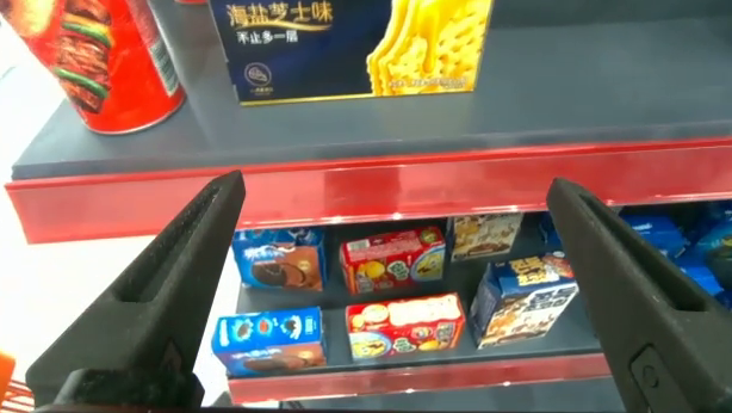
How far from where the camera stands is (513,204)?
237mm

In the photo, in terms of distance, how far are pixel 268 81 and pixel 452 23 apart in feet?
0.372

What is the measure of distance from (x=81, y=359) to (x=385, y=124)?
0.196 meters

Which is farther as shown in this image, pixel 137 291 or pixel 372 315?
pixel 372 315

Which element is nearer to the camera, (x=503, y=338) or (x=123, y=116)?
(x=123, y=116)

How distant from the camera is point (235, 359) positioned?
0.472m

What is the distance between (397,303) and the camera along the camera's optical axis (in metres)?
0.487

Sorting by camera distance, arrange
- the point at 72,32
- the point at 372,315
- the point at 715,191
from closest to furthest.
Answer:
the point at 72,32 → the point at 715,191 → the point at 372,315

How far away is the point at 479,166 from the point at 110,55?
0.208 metres

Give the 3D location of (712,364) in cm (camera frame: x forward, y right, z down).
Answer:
(6.6, 5.9, 2.7)

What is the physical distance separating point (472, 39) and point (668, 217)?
0.460 metres

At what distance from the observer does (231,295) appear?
588mm

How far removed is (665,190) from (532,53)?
5.18 inches

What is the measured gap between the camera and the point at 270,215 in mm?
229

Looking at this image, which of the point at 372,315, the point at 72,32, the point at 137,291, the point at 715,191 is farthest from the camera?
the point at 372,315

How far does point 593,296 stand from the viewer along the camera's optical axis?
10.0cm

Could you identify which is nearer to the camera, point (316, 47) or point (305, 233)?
point (316, 47)

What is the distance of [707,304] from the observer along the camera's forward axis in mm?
77

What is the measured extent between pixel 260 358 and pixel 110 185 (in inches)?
12.80

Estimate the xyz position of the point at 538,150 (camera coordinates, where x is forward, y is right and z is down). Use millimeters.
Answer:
(225, 99, -32)

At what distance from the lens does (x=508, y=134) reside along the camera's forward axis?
0.229 meters

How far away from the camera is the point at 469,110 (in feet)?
0.807

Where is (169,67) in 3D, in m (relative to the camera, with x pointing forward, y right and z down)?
(0.236, -0.119, -0.084)
